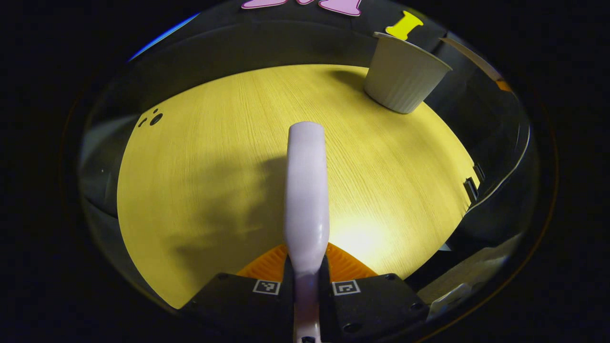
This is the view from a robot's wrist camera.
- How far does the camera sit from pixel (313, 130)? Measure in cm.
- 14.4 centimeters
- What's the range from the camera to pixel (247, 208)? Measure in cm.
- 19.7 centimeters
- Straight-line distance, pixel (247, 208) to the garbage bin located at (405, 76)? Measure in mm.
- 438 millimeters
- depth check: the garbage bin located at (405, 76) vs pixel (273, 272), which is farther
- The garbage bin located at (405, 76)
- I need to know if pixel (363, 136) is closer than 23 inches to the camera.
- Yes
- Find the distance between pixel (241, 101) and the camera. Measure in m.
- 0.291 meters
